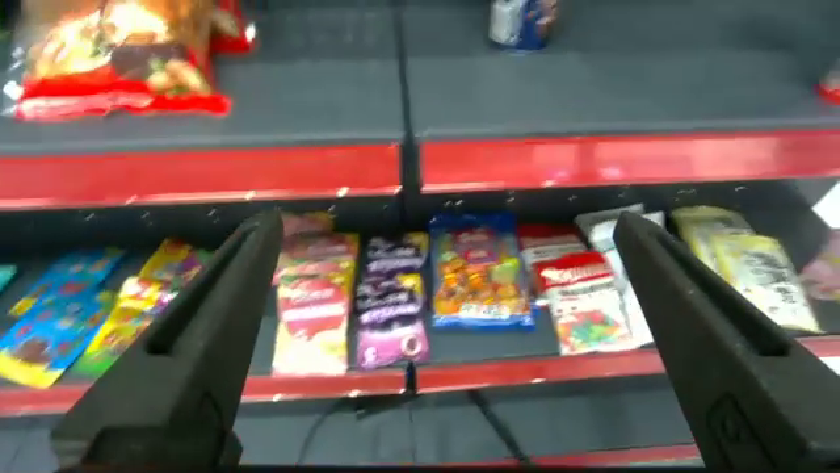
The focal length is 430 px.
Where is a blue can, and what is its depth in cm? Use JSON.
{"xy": [523, 19], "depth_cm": 42.3}
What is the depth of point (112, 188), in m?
0.350
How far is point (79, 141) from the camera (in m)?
0.342
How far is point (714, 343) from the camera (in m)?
0.082
